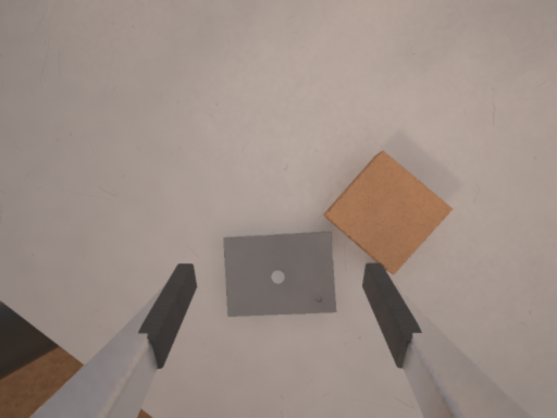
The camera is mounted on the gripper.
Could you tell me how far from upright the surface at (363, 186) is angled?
90 deg
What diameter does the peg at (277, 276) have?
11 millimetres
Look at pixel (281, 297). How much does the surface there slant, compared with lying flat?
0 deg
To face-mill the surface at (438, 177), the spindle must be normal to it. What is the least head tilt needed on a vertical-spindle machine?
0 deg
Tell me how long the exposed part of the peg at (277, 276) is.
6 millimetres
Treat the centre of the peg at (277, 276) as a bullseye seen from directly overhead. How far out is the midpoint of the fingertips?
30 millimetres
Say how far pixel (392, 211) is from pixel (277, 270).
108 millimetres
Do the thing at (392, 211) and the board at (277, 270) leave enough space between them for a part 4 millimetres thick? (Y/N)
Y
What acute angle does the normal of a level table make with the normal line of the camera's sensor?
4 deg
